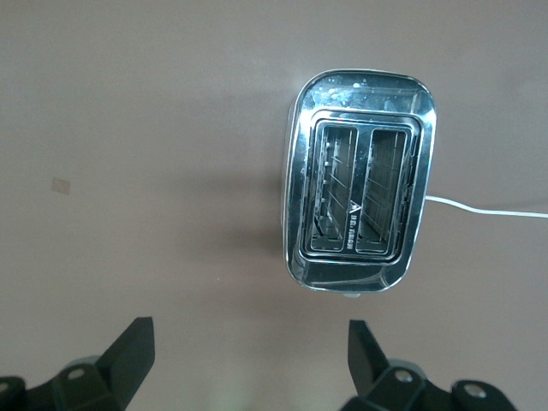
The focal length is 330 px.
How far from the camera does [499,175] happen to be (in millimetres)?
545

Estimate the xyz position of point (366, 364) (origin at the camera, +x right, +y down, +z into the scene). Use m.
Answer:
(0.032, 0.056, 0.117)

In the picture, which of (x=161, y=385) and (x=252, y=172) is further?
(x=161, y=385)

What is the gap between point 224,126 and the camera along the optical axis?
524 millimetres

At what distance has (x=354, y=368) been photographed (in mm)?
134

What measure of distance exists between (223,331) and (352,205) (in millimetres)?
382

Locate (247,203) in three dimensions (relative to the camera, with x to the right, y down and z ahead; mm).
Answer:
(-49, -6, 554)

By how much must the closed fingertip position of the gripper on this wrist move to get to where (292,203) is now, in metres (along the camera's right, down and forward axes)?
(0.029, -0.064, 0.205)

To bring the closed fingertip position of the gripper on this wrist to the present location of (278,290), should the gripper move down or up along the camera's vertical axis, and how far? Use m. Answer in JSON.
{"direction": "down", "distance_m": 0.090}

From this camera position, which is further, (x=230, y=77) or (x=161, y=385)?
(x=161, y=385)

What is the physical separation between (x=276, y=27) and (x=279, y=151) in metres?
0.184

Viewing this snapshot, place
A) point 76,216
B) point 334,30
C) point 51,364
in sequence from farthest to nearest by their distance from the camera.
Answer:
1. point 51,364
2. point 76,216
3. point 334,30

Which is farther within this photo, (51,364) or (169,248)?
(51,364)

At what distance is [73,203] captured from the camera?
1.804 feet

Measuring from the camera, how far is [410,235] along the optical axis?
38.1 centimetres

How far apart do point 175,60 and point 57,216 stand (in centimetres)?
32.6

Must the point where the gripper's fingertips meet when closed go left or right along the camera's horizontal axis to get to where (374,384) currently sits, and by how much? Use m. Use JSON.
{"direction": "right", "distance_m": 0.043}

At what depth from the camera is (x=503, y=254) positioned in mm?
578

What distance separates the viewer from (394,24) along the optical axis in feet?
1.608

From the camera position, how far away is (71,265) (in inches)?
22.68

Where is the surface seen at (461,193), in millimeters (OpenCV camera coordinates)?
(312, -23, 552)

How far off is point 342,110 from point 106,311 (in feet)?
1.772

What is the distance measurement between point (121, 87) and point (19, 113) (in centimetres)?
16.9

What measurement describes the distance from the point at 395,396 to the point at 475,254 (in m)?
0.578

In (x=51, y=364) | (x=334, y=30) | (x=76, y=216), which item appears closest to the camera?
(x=334, y=30)

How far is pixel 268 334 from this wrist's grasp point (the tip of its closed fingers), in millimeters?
483

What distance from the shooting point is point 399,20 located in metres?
0.489
